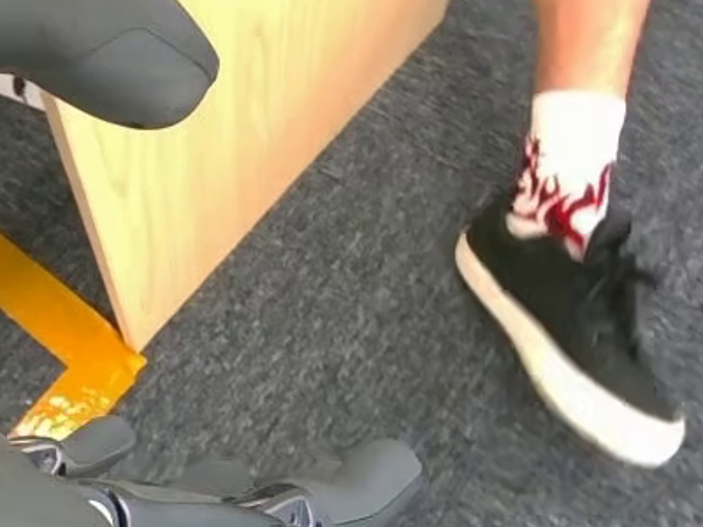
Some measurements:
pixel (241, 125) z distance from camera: 62.8 centimeters
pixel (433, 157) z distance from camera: 89.1 centimeters
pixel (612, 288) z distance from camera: 71.4 centimeters
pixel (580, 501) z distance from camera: 73.4 centimeters
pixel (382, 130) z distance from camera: 89.8 centimeters
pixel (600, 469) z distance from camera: 75.1 centimeters
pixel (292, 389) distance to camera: 73.5 centimeters
